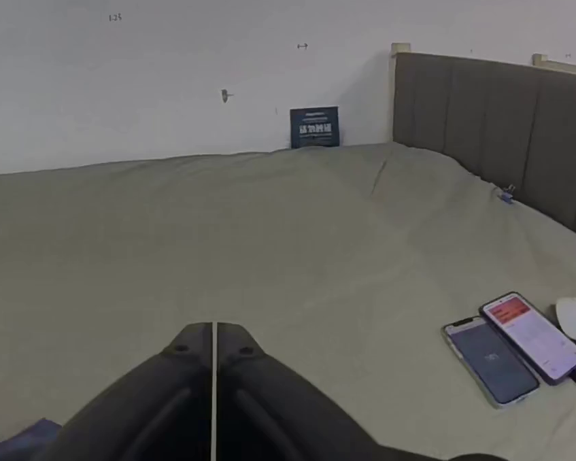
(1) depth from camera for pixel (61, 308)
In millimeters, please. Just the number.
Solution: 498
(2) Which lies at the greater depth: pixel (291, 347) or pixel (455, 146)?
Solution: pixel (455, 146)
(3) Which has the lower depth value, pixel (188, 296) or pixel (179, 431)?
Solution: pixel (179, 431)
